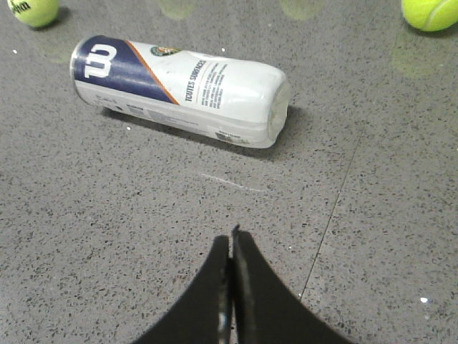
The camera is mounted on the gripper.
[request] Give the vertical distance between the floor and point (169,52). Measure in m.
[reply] 0.074
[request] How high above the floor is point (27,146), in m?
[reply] 0.000
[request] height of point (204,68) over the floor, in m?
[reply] 0.073
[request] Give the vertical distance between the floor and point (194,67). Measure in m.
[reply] 0.074
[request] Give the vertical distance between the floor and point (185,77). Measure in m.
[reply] 0.070
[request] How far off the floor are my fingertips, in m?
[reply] 0.144
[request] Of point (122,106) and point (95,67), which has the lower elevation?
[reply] point (122,106)
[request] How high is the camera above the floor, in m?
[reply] 0.254
